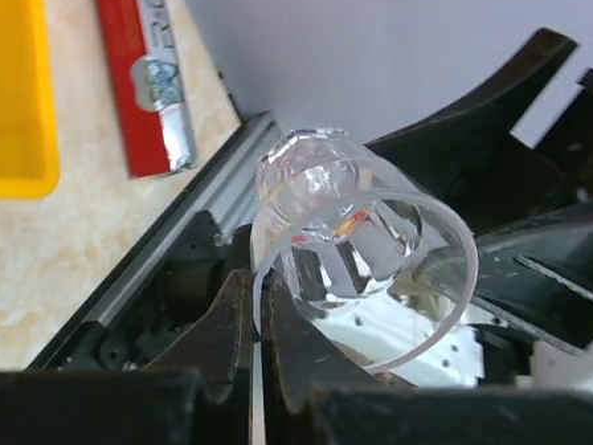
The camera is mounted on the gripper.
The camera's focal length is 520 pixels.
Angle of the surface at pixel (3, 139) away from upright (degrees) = 7
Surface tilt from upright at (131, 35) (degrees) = 10
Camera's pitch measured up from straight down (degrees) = 63
